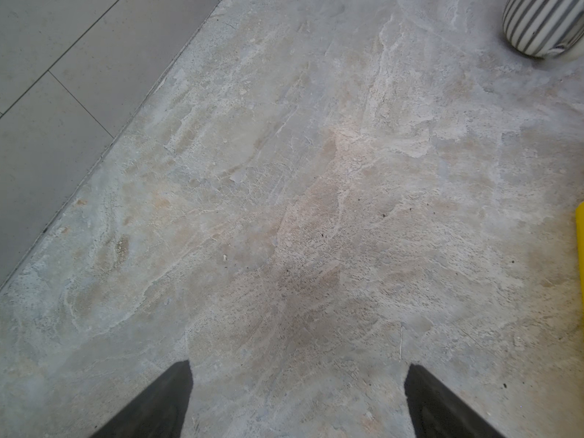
Prompt: How much distance separates the camera from the point at (133, 343)?
Response: roughly 19.3 cm

Prompt: How much distance separates the camera from the point at (333, 80)?
Response: roughly 28.9 cm

Prompt: How much distance separates the camera from the point at (152, 401)?
Response: roughly 6.9 cm

Prompt: How much distance separates the camera from the point at (115, 390)?
Response: roughly 18.1 cm

Prompt: How much distance separates the camera from the point at (288, 284)?
Response: roughly 20.1 cm

Prompt: How much distance separates the camera from the point at (548, 162)?
Response: roughly 22.7 cm

Prompt: Report the depth value at the point at (283, 36).
Response: roughly 32.8 cm

Prompt: What is the Euclidean distance between the point at (288, 284) and the point at (115, 390)?
Response: roughly 14.4 cm

